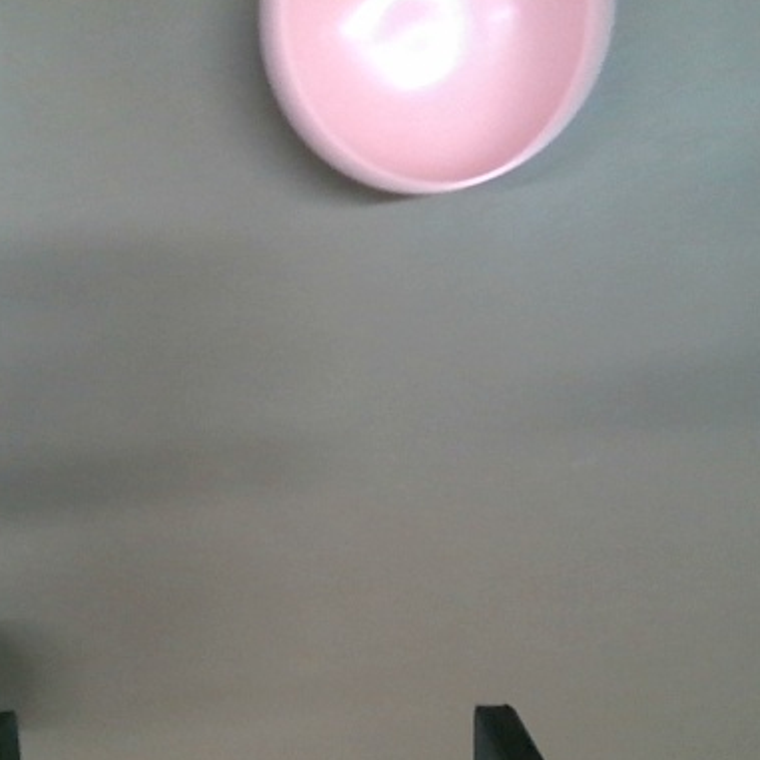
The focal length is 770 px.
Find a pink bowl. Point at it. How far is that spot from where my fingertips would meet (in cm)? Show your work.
Where the fingertips would meet: pixel (251, 717), depth ≈ 16.4 cm
Pink bowl: pixel (423, 72), depth ≈ 35.1 cm
Ahead = object depth - fingertip depth = 35.1 - 16.4 = 18.7 cm
Right of the fingertips ≈ 6.6 cm
Down from the fingertips ≈ -22.6 cm
Straight-line distance = sqrt(ahead^2 + right^2 + down^2) = sqrt(18.7^2 + 6.6^2 + (-22.6)^2) = 30.1 cm
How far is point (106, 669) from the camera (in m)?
0.456
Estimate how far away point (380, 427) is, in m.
0.412
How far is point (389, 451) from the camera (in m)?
0.416
